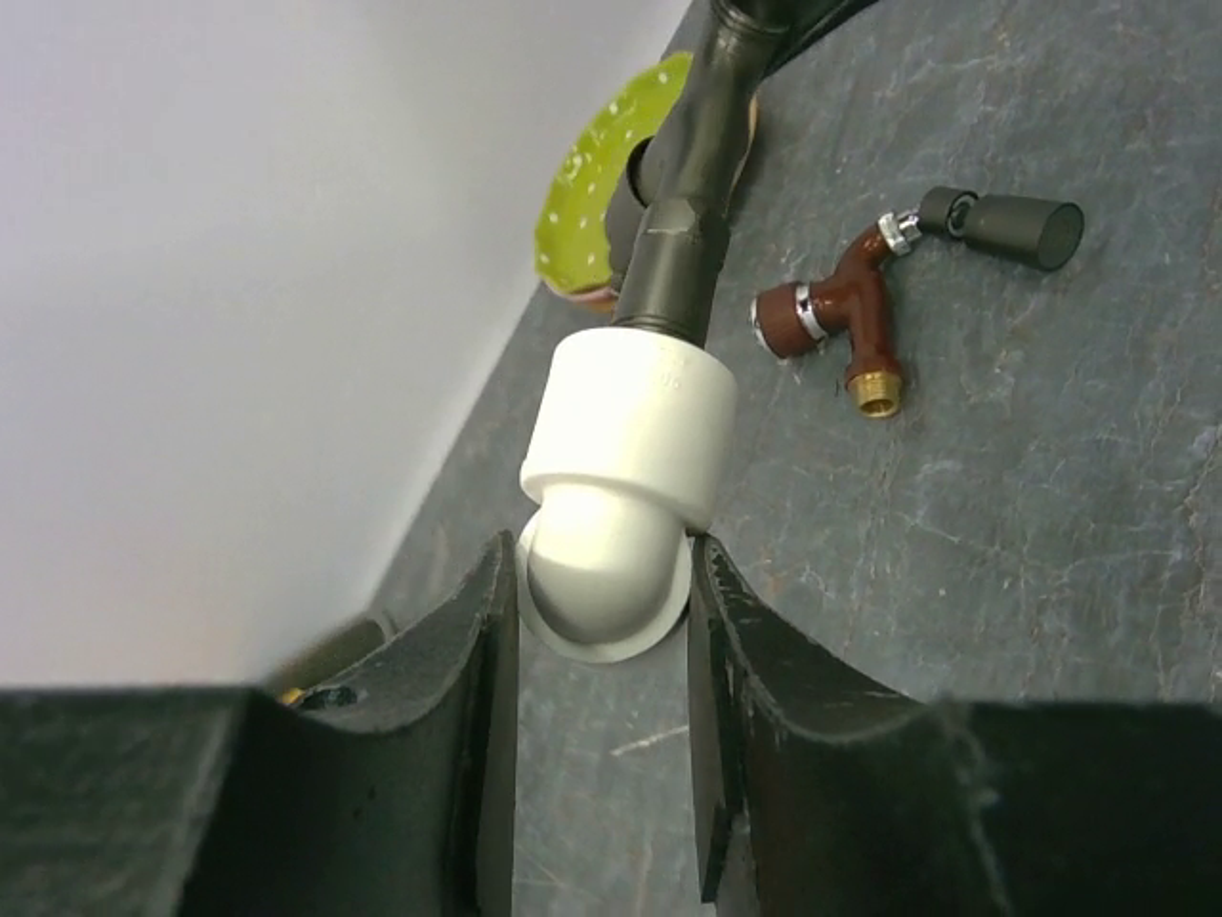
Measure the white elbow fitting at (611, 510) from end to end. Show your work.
True size ≈ 6.1 cm
Endpoints: (569, 656), (662, 335)
Apparent size = √((662 − 569)² + (656 − 335)²) = 334 px
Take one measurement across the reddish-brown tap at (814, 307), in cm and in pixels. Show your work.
True size ≈ 7.0 cm
Endpoints: (755, 301), (888, 316)
Apparent size = √((888 − 755)² + (316 − 301)²) = 134 px
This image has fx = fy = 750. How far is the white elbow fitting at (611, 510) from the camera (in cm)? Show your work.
Depth = focal length × true size ÷ apparent size = 750 × 6.1 ÷ 334 = 13.7 cm
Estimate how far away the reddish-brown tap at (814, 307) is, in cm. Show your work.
Depth = focal length × true size ÷ apparent size = 750 × 7.0 ÷ 134 = 39.2 cm
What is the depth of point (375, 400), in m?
0.683
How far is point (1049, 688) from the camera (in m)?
0.268
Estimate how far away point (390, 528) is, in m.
0.727
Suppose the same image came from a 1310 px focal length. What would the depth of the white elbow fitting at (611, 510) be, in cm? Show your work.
Depth = focal length × true size ÷ apparent size = 1310 × 6.1 ÷ 334 = 23.9 cm
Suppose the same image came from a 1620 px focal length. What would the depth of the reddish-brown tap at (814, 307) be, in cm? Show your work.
Depth = focal length × true size ÷ apparent size = 1620 × 7.0 ÷ 134 = 84.6 cm
